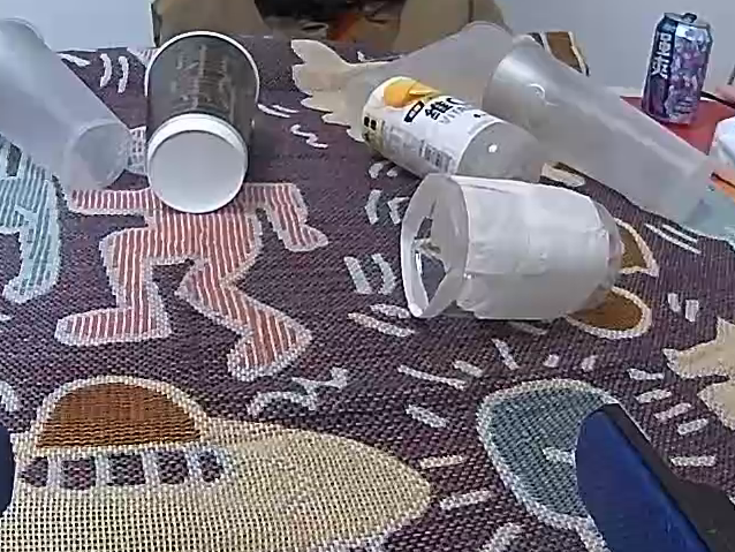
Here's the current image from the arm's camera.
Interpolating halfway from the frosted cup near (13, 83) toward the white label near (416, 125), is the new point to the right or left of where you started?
Right.
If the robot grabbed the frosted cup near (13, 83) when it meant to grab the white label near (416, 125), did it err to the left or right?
Left.
